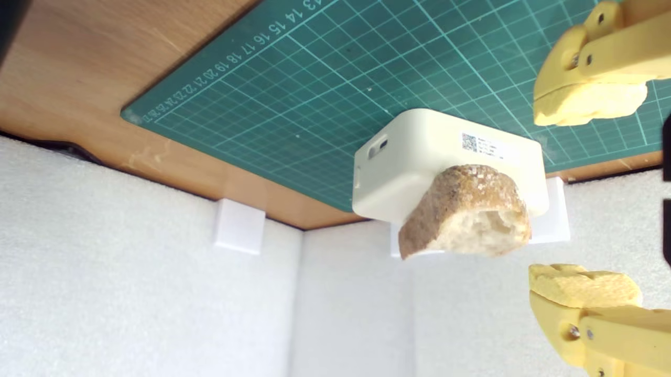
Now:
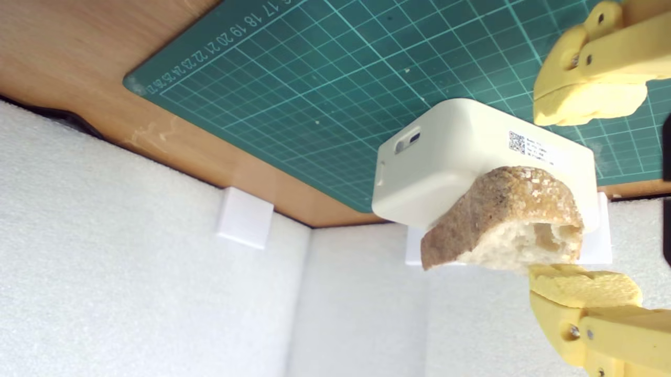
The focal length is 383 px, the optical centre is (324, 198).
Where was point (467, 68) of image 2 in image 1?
[419, 84]
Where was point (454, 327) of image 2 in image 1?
[438, 310]
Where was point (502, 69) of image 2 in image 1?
[448, 83]
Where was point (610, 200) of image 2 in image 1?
[566, 183]
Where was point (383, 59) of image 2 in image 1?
[348, 81]
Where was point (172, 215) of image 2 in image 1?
[171, 230]
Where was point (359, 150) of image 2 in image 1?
[338, 156]
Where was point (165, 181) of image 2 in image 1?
[162, 199]
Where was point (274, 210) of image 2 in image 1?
[266, 217]
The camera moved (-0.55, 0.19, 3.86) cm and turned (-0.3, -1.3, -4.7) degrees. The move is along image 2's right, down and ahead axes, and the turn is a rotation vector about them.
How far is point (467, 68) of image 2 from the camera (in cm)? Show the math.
Same point in image 1: (419, 84)
Lens distortion: small
Corrected for the turn = (419, 84) rotated by (0.3, 1.3, 4.7) degrees = (438, 90)
Disparity in x = 438 - 467 = -29 px
Pixels from centre = 438 - 324 = 114 px
Depth = (focal length * move right - pixels from centre * move ahead) / disparity = (383 * (-0.55) - 114 * 3.86) / (-29) = (-210.65 - 440.04) / (-29) = -650.69 / (-29) = 22.4 cm
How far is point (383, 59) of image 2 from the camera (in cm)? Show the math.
Same point in image 1: (348, 81)
Lens distortion: small
Corrected for the turn = (348, 81) rotated by (0.3, 1.3, 4.7) degrees = (366, 81)
Disparity in y = 81 - 59 = 22 px
Pixels from centre = 81 - 198 = -117 px
Depth = (focal length * move down - pixels from centre * move ahead) / disparity = (383 * 0.19 - (-117) * 3.86) / 22 = (72.77 - (-451.62)) / 22 = 524.39 / 22 = 23.8 cm
